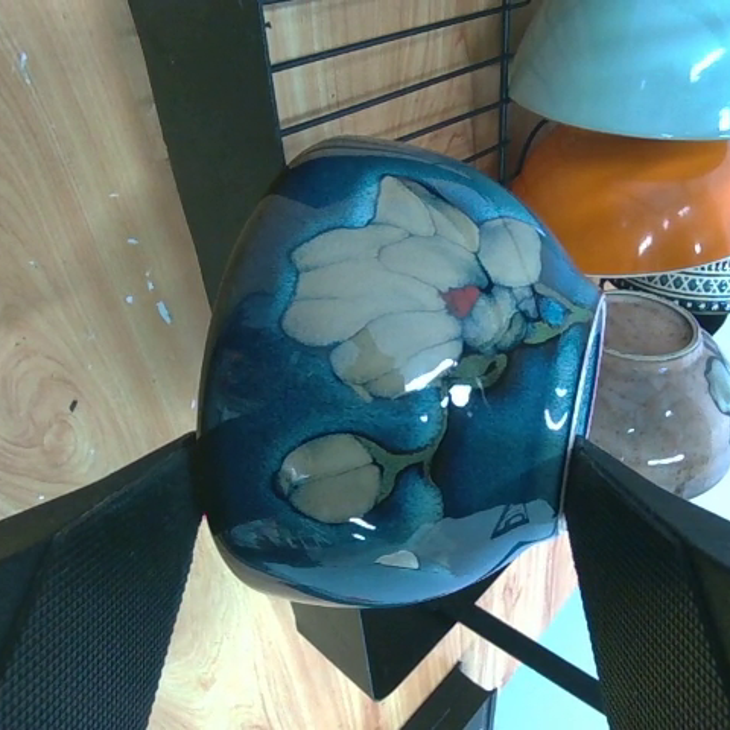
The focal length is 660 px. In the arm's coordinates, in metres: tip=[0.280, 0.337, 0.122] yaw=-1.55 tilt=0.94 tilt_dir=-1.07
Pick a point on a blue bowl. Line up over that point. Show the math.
Blue bowl: pixel (408, 323)
Spot straight below the gripper: (383, 446)
Gap right in the picture ≈ -0.011 m (measured parallel to the ground, though from here the point appears right of the landing spot)
Gap up in the picture ≈ 0.040 m
Picture right, in the arm's axes = (cos(yaw), sin(yaw)) = (cos(-1.55), sin(-1.55)) = (0.021, -1.000)
Picture up, in the arm's axes = (-sin(yaw), cos(yaw)) = (1.000, 0.021)
Move = gap right × picture right + gap up × picture up = -0.011 × (0.021, -1.000) + 0.040 × (1.000, 0.021) = (0.040, 0.012) m
New position = tip + move = (0.280, 0.337) + (0.040, 0.012) = (0.320, 0.349) m
Length of the move = √(0.040² + 0.012²) = 0.042 m
Lined up before the move (within 0.02 m)? 0.042 ≥ 0.02, so no
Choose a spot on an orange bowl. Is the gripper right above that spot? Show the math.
Orange bowl: pixel (650, 204)
Spot straight below the gripper: (383, 446)
Gap right in the picture ≈ 0.166 m
Gap up in the picture ≈ 0.023 m
Picture right, in the arm's axes = (cos(yaw), sin(yaw)) = (cos(-1.55), sin(-1.55)) = (0.021, -1.000)
Picture up, in the arm's axes = (-sin(yaw), cos(yaw)) = (1.000, 0.021)
Move = gap right × picture right + gap up × picture up = 0.166 × (0.021, -1.000) + 0.023 × (1.000, 0.021) = (0.026, -0.166) m
New position = tip + move = (0.280, 0.337) + (0.026, -0.166) = (0.306, 0.171) m
Length of the move = √(0.026² + (-0.166)²) = 0.168 m
Lined up (within 0.02 m)? 0.168 ≥ 0.02, so no
